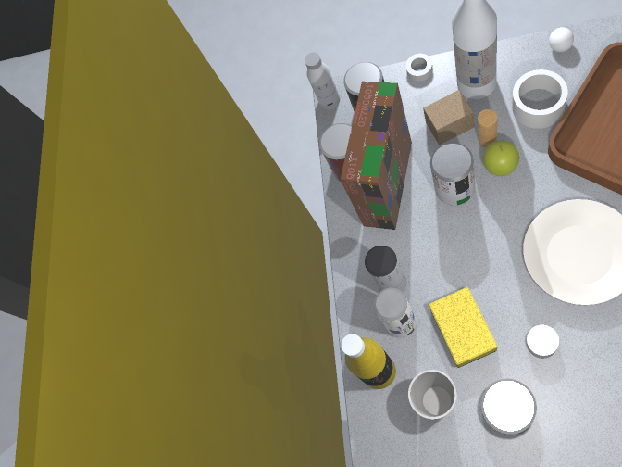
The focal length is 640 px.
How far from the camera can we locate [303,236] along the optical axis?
183.7 cm

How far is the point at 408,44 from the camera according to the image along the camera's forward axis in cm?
231.0

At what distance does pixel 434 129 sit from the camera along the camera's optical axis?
118.9 cm

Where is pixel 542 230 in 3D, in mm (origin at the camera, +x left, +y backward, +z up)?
(-404, -1099, 6)

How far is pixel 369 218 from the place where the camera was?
1.156 meters

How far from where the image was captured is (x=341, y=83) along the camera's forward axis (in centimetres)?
133.2

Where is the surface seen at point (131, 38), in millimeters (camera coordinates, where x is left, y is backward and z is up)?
(263, -964, 287)

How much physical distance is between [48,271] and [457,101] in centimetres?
79.7

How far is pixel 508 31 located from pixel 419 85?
1131 mm

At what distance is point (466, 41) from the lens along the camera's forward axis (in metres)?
1.084

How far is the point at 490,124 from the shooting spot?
3.683 feet

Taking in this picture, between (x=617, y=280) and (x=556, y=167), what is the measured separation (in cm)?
23.5

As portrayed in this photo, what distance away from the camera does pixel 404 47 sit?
7.572 feet

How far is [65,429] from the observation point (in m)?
0.650

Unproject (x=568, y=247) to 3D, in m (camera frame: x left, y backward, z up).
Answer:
(-0.444, -1.085, -0.025)
